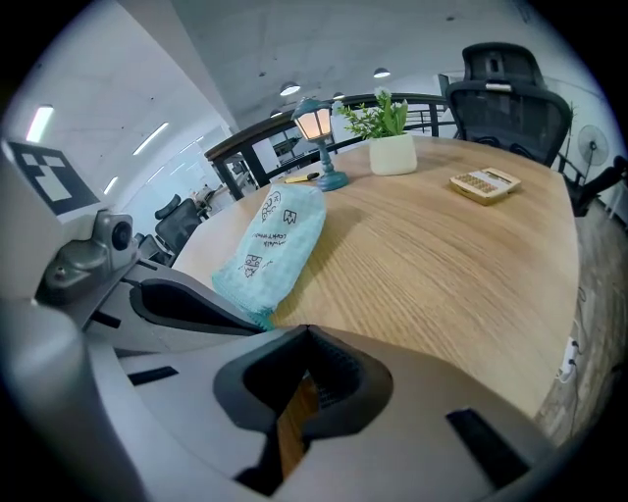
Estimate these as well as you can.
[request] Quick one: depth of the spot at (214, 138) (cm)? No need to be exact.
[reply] 301
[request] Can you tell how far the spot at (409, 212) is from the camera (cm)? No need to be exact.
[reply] 17
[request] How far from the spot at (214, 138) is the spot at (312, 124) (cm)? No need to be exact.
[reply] 481
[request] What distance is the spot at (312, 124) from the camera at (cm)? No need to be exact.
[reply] 22
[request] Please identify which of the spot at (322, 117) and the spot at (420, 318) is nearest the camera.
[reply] spot at (420, 318)
